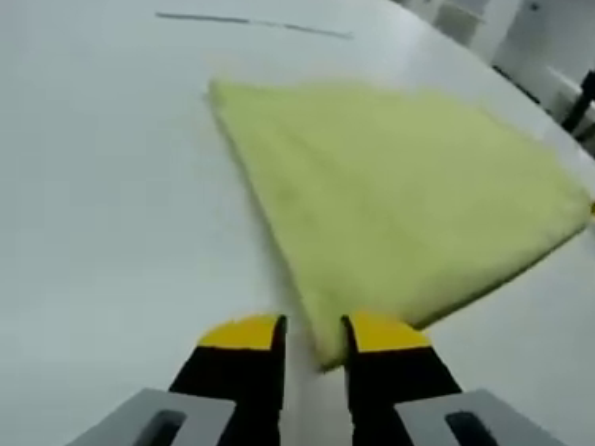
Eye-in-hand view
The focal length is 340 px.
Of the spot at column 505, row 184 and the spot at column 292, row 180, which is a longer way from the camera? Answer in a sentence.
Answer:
The spot at column 505, row 184 lies farther out.
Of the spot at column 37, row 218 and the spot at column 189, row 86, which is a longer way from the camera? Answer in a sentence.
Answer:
The spot at column 189, row 86 lies farther out.
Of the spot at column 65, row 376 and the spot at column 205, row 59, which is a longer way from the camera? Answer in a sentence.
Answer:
The spot at column 205, row 59 lies farther out.
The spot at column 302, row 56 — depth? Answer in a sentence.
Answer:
The spot at column 302, row 56 sits about 34.6 cm away.
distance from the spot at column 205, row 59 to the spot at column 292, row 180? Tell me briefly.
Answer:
About 17.8 cm.
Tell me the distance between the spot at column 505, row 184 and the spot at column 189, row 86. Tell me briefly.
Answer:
Approximately 29.0 cm.
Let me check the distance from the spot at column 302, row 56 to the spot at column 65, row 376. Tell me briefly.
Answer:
About 36.4 cm apart.
